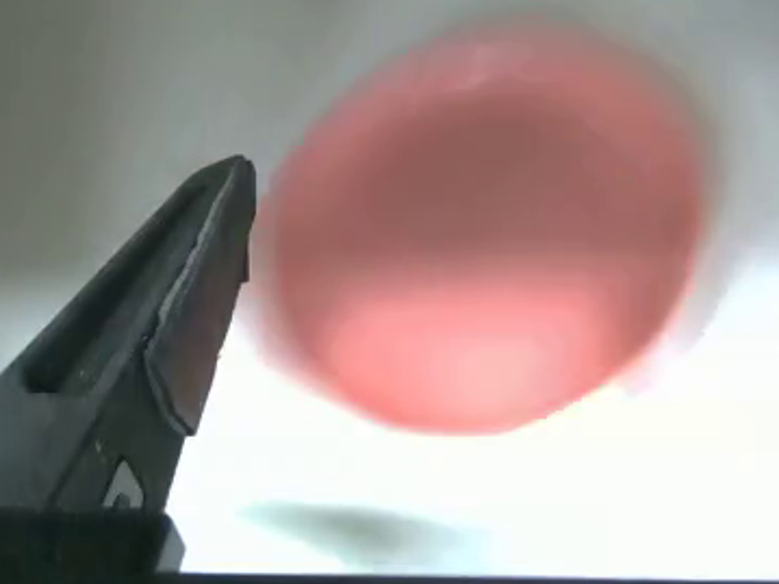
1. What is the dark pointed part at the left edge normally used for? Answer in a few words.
Gripping and picking things up
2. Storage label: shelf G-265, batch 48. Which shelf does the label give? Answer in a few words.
Shelf G-265
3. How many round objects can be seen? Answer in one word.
One
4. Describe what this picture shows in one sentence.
A dark gripper finger is beside a blurry, pinkish-red rounded object that looks like a bowl, against a pale, brightly lit background.
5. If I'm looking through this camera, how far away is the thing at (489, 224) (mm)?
295 mm.
